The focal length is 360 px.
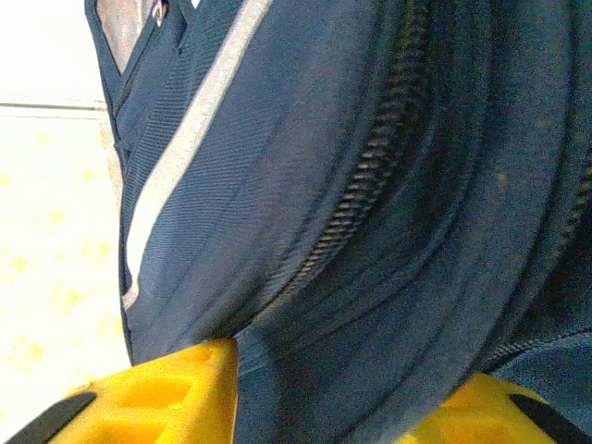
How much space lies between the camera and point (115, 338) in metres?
0.629

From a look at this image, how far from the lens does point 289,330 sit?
0.076 metres

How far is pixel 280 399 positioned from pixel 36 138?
2.426 ft

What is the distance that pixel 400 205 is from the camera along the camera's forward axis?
6.4 centimetres

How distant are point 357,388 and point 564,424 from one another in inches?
1.28

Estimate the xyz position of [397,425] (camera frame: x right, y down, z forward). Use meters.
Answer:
(0.017, 0.036, 0.063)

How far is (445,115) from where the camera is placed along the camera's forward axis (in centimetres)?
6.1

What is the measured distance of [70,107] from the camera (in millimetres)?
652

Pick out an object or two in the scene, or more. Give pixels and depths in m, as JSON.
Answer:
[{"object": "bag", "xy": [370, 231], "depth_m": 0.066}]

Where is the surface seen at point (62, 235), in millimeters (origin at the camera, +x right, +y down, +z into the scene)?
(-411, 28, 621)

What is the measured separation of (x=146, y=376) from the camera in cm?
7.0

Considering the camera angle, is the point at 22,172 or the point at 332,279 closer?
the point at 332,279

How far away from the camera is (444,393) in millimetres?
60

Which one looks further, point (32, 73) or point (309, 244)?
point (32, 73)

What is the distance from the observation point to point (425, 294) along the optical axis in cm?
6.4

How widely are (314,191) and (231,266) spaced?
1.10 inches

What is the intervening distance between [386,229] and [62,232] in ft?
2.302
